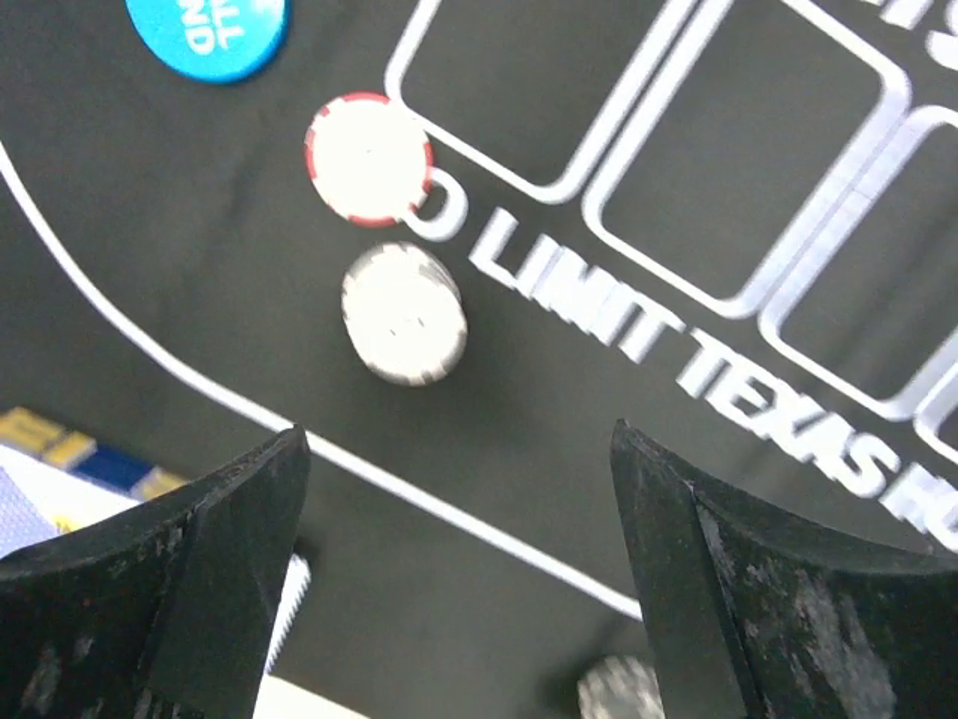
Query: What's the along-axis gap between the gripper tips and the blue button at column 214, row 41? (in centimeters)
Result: Roughly 11.6 cm ahead of the tips.
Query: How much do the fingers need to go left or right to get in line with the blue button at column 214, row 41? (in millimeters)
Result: Approximately 78 mm left.
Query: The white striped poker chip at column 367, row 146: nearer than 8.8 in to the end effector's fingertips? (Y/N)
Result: Y.
